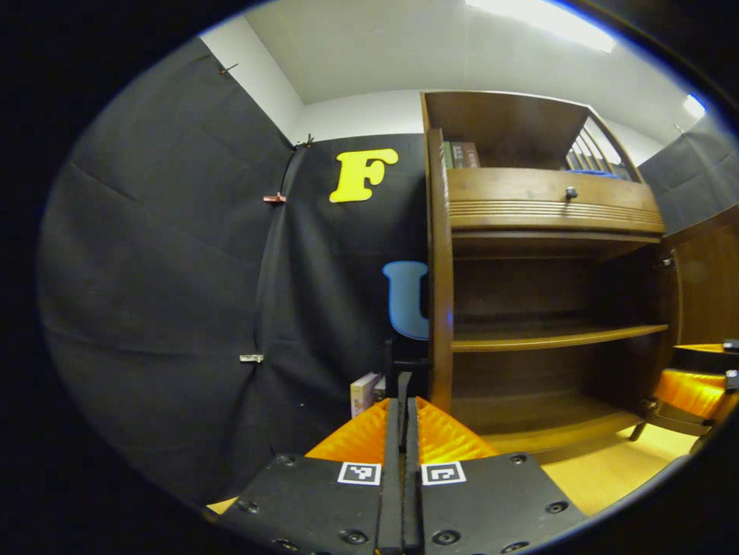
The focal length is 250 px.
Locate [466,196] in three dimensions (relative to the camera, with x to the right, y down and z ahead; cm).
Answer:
(17.7, -17.3, 41.2)

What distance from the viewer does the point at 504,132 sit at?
2.139ft

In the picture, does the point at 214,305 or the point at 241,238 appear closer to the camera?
the point at 214,305

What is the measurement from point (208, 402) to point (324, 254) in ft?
2.466

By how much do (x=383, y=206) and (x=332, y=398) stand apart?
90.0cm

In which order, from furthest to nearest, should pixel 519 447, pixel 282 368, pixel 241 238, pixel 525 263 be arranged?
pixel 282 368 → pixel 241 238 → pixel 525 263 → pixel 519 447

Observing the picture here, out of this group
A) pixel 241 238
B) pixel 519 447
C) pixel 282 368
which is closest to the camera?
pixel 519 447

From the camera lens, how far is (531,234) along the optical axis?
370mm

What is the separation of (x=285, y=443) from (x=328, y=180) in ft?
4.435

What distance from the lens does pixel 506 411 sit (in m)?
0.555

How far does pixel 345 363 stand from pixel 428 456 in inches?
34.94

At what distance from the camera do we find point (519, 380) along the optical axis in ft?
2.080

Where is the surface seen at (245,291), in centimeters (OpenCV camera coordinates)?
(-45.6, 5.7, 82.5)

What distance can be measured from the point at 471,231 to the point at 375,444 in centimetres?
41.9

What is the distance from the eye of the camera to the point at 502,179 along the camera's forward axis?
0.394m

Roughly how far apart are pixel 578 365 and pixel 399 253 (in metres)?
0.817

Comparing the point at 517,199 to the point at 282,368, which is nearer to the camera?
the point at 517,199

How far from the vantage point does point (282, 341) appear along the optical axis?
0.913 meters

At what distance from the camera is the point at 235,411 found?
0.654 m

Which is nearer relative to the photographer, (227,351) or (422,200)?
(227,351)

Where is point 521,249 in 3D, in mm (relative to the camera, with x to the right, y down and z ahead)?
(359, -78, 503)

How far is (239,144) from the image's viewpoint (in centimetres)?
69.1

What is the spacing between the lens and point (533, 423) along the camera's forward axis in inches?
17.29
